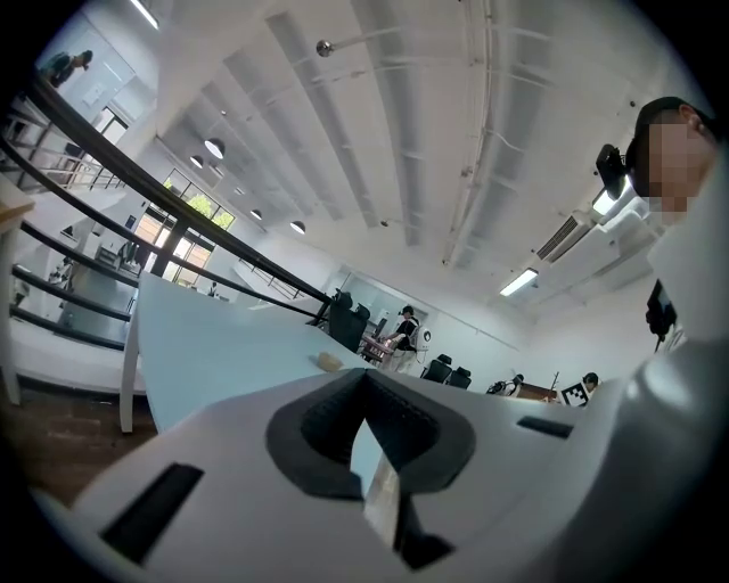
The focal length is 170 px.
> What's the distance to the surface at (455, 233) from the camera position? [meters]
3.300 meters
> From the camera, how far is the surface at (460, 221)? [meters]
2.864 meters
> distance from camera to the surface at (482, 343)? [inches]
144.5 inches
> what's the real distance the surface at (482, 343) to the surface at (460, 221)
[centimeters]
298.1 centimeters
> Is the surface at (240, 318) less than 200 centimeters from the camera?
yes
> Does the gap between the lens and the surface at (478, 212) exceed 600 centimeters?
no
